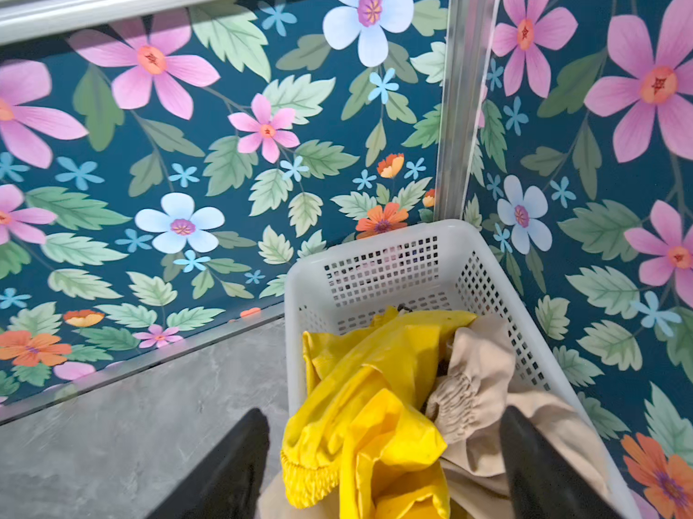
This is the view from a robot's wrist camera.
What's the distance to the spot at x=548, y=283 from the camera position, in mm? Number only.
323

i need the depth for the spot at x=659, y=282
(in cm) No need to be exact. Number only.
20

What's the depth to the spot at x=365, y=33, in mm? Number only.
288

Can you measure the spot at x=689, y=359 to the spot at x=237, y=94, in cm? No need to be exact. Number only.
42

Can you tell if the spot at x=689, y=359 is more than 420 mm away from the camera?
no

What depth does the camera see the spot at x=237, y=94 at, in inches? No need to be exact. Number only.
12

